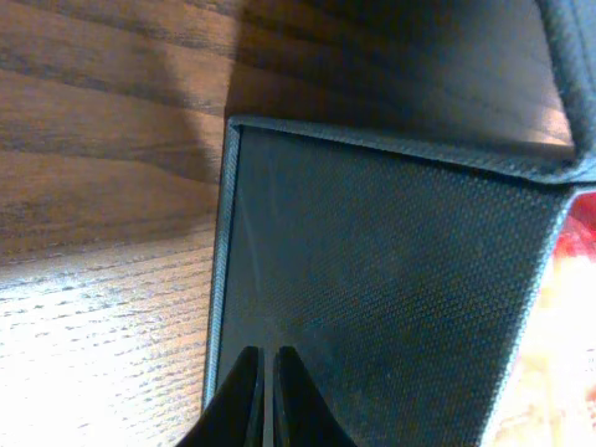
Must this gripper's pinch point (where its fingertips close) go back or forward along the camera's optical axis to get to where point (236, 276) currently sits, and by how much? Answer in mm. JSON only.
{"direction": "forward", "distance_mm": 23}

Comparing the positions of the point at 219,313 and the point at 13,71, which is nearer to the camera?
the point at 13,71

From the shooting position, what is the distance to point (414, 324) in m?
0.073

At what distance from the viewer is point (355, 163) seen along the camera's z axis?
81 millimetres

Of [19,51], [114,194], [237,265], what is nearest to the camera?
[19,51]

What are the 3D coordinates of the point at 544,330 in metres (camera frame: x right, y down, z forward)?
(0.065, 0.028, 0.111)

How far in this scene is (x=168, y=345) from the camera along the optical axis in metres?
0.119

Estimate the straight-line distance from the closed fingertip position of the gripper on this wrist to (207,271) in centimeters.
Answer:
3.7

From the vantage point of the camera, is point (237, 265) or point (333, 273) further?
point (237, 265)

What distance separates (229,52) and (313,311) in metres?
0.069

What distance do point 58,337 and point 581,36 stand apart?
0.386 feet

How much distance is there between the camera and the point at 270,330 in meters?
0.107

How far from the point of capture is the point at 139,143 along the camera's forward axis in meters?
0.095

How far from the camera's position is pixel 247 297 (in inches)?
4.48

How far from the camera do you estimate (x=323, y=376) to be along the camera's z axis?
0.301ft

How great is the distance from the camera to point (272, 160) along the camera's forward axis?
0.102 metres

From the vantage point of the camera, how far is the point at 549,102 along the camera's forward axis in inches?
9.60

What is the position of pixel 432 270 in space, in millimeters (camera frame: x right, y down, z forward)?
(22, 8, 70)

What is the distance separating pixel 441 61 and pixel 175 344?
14.5cm

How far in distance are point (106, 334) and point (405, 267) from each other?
8.0 cm

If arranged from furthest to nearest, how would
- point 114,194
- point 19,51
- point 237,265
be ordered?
point 237,265 > point 114,194 > point 19,51

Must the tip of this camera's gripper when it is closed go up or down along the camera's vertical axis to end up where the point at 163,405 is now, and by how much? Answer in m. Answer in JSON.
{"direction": "down", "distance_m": 0.024}

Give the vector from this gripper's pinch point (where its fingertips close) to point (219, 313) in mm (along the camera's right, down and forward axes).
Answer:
(-17, -6, 30)

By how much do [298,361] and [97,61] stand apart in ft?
0.253

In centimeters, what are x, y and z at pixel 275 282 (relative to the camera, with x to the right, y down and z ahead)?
(-0.6, 1.5, 10.3)

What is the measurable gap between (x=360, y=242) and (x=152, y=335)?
7.0 centimetres

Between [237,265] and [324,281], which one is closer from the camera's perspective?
[324,281]
